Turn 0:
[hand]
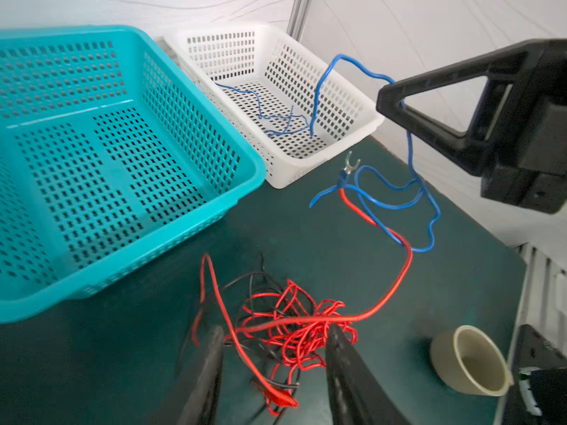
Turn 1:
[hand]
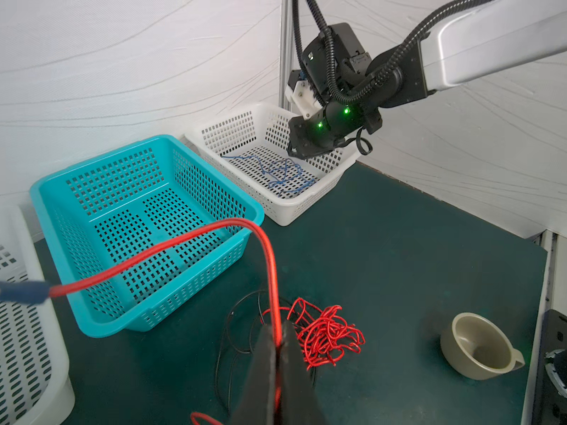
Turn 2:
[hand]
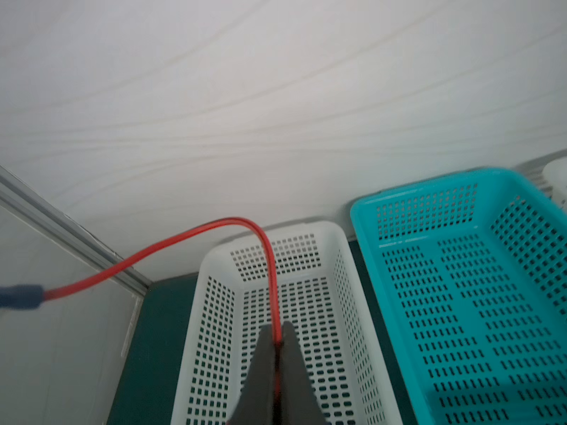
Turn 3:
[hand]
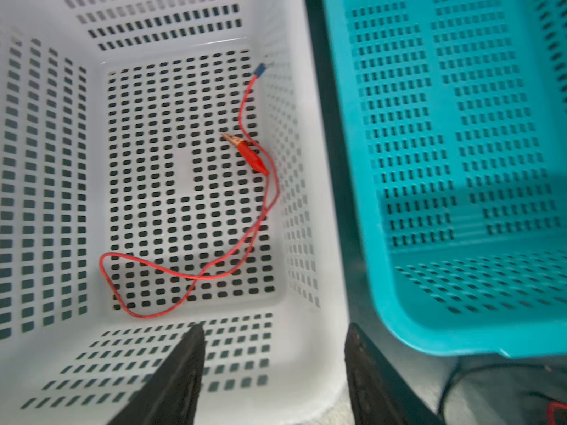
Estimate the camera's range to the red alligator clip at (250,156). Somewhere near 238mm.
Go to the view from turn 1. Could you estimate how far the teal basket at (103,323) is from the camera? Maybe 252mm.
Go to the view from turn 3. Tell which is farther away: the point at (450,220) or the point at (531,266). Looks like the point at (450,220).
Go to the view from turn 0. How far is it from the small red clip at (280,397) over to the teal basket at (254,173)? roughly 219mm
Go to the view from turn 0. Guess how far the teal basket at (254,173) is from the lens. Estimated at 285mm.
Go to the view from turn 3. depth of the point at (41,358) Estimated at 186mm.
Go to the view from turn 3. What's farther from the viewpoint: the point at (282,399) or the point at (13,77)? It's the point at (13,77).
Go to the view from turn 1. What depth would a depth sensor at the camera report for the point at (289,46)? I'd say 690mm.
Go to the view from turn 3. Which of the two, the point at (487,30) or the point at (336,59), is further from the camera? The point at (487,30) is further.
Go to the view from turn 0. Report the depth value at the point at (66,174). I'd estimate 313mm.
